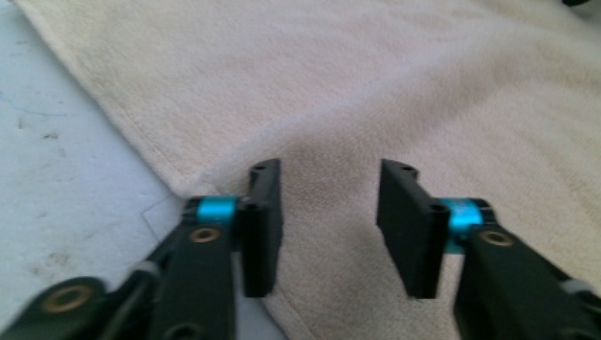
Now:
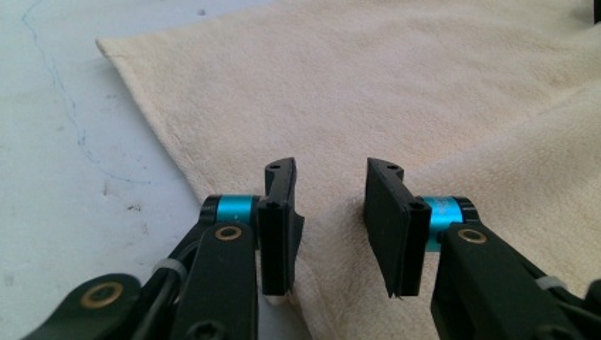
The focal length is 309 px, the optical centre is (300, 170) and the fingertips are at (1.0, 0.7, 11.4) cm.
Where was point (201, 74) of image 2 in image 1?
[114, 15]
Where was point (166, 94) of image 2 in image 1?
[77, 34]
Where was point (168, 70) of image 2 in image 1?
[79, 13]
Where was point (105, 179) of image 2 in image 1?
[19, 114]
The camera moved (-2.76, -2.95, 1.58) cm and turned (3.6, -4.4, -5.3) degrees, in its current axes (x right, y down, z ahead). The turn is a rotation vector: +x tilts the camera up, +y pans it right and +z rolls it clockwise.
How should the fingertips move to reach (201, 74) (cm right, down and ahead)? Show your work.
Same point in image 1: (114, 15)
Lens distortion: small
Without the rotation = (114, 15) rotated by (-3.6, 4.4, 5.3) degrees = (163, 30)
Shift in y = 30 − 74 = -44 px
Pixels from centre = 30 − 170 = -140 px
Depth = (focal length × move down − pixels from centre × move ahead) / shift = (309 × (-2.95) − (-140) × 1.58) / (-44) = (-911.55 − (-221.2)) / (-44) = -690.35 / (-44) = 15.7 cm
Right of the camera = (x − centre x) × depth / focal length = (201 − 300) × 15.7 / 309 = -5.0 cm
Down from the camera = (y − centre y) × depth / focal length = (74 − 170) × 15.7 / 309 = -4.9 cm
Offset = (right, down, depth) − fingertips = (-5.0, -4.9, 15.7) − (1.0, 0.7, 11.4) = (-6.0, -5.6, 4.3) cm
Would closing now pinch that exact spot? no
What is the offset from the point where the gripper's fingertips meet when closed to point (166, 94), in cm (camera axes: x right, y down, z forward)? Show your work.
Same point in image 1: (77, 34)
Lens distortion: small
Without the rotation = (77, 34) rotated by (-3.6, 4.4, 5.3) degrees = (128, 45)
Shift in y = 45 − 94 = -49 px
Pixels from centre = 45 − 170 = -125 px
Depth = (focal length × move down − pixels from centre × move ahead) / shift = (309 × (-2.95) − (-125) × 1.58) / (-49) = (-911.55 − (-197.5)) / (-49) = -714.05 / (-49) = 14.6 cm
Right of the camera = (x − centre x) × depth / focal length = (166 − 300) × 14.6 / 309 = -6.3 cm
Down from the camera = (y − centre y) × depth / focal length = (94 − 170) × 14.6 / 309 = -3.6 cm
Offset = (right, down, depth) − fingertips = (-6.3, -3.6, 14.6) − (1.0, 0.7, 11.4) = (-7.3, -4.3, 3.2) cm
Would closing now pinch that exact spot? no
